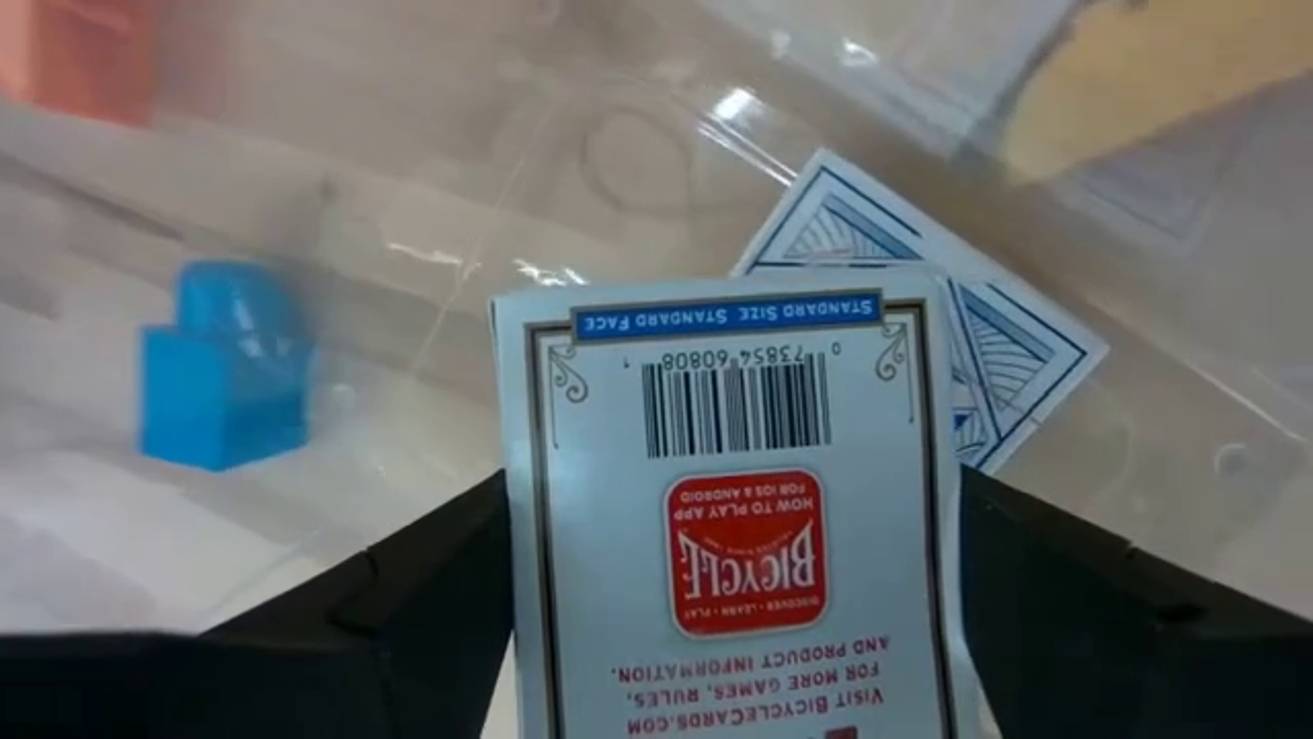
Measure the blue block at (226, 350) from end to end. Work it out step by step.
True size ~ 5.9 cm
Opposite edges: (226, 261), (226, 469)
Apparent size = 469 - 261 = 208 px
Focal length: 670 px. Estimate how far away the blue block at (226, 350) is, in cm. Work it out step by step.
Depth = focal length * true size / apparent size = 670 * 5.9 / 208 = 19.0 cm
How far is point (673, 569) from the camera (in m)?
0.09
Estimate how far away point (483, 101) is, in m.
0.17
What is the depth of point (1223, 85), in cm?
12.8
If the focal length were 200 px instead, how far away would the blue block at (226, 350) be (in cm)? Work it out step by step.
Depth = focal length * true size / apparent size = 200 * 5.9 / 208 = 5.7 cm
